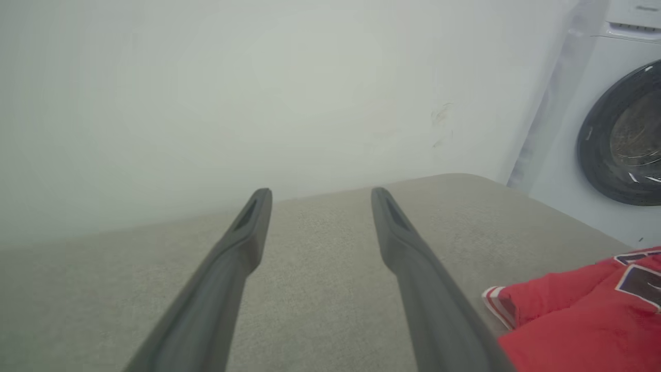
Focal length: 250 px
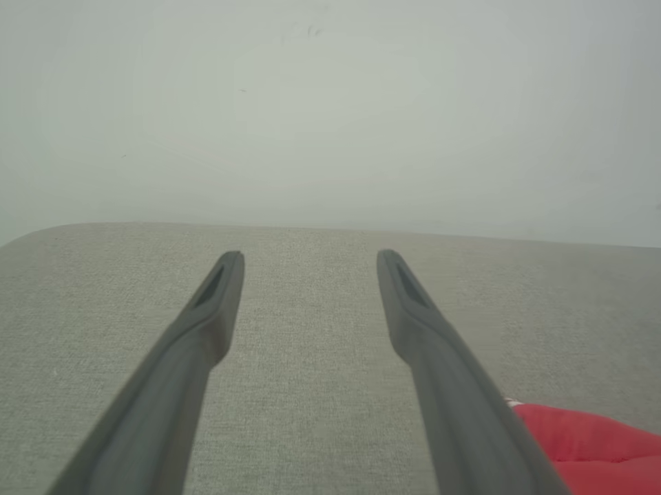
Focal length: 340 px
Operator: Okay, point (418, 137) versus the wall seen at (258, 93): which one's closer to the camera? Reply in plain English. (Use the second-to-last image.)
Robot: The nearer one is the wall seen at (258, 93).
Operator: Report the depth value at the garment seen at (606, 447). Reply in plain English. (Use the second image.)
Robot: Around 8.0in.
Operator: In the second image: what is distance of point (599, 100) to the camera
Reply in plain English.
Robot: I'd estimate 22.5in.
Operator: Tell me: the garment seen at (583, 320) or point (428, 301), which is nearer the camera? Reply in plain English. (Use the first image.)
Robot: Should be point (428, 301).
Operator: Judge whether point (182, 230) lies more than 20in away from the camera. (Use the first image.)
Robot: No.
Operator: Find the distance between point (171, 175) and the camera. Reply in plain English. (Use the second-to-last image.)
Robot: 19.5in from the camera.
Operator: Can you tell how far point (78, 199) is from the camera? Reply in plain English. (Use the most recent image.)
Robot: 23.9in.
